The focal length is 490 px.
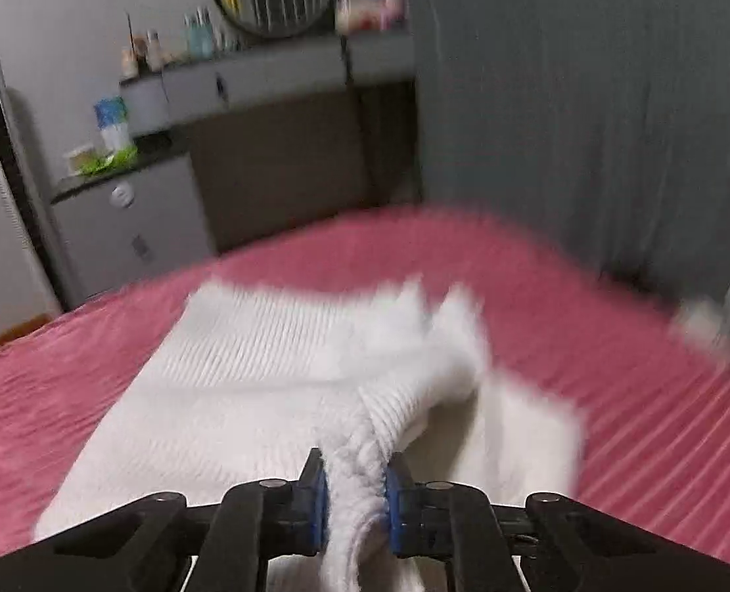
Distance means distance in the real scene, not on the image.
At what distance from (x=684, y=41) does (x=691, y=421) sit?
0.843 metres

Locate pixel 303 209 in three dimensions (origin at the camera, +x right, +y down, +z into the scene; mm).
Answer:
(-227, -328, 1830)

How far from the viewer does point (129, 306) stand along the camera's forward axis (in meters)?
0.456

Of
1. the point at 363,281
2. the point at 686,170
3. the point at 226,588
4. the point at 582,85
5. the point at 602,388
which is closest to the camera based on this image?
the point at 226,588

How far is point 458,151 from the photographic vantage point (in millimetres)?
1379

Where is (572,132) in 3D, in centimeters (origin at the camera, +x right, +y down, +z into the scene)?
(47.3, -38.6, 102.6)

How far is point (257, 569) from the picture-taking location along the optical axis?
6.3cm

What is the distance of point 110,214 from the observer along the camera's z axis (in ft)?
3.755

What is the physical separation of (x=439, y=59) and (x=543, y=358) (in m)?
1.233

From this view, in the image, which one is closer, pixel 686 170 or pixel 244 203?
pixel 686 170

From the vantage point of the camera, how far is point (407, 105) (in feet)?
5.063

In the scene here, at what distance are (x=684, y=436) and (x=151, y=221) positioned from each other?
1250mm

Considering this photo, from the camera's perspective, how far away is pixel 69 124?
4.176 ft

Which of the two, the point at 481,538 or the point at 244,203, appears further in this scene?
the point at 244,203

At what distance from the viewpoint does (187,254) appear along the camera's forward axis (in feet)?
4.198

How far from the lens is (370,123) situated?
1750 millimetres

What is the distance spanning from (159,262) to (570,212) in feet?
3.469

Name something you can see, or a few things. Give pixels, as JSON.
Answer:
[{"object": "white cloth", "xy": [242, 401]}]
